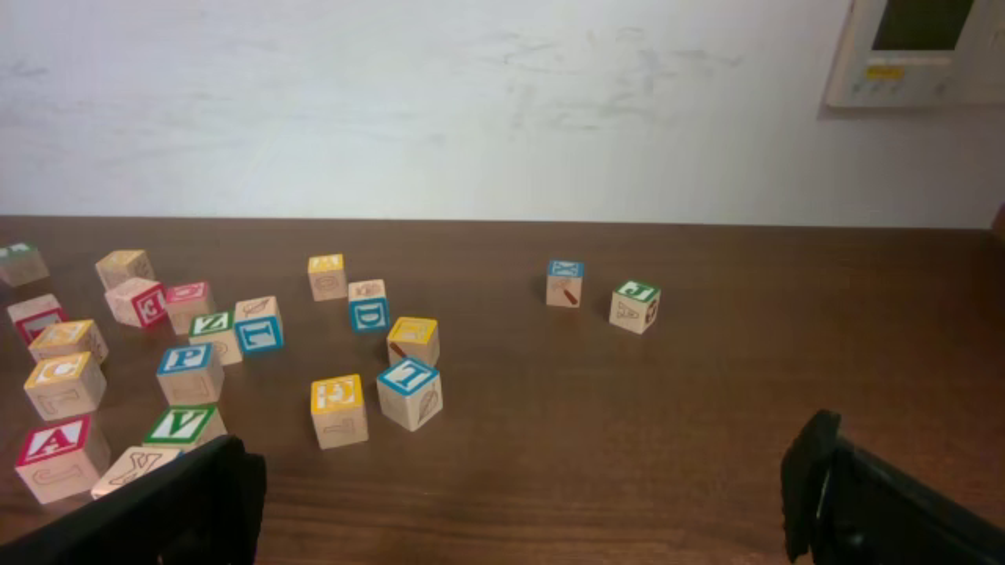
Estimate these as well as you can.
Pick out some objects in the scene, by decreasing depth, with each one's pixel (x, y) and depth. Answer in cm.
white wall-mounted device: [891, 52], 52.2 cm
wooden alphabet block: [118, 267], 47.0 cm
wooden alphabet block: [327, 277], 46.8 cm
wooden alphabet block: [564, 280], 45.9 cm
wooden alphabet block: [635, 305], 42.3 cm
wooden alphabet block: [140, 303], 42.2 cm
wooden alphabet block: [368, 305], 42.2 cm
wooden alphabet block: [184, 303], 41.9 cm
wooden alphabet block: [30, 317], 40.0 cm
wooden alphabet block: [217, 330], 38.1 cm
wooden alphabet block: [410, 336], 37.3 cm
wooden alphabet block: [57, 339], 37.2 cm
wooden alphabet block: [187, 374], 34.0 cm
wooden alphabet block: [69, 385], 33.5 cm
wooden alphabet block: [410, 394], 32.0 cm
wooden alphabet block: [338, 413], 31.1 cm
wooden alphabet block: [184, 429], 29.3 cm
wooden alphabet block: [60, 460], 27.7 cm
wooden alphabet block: [134, 463], 27.0 cm

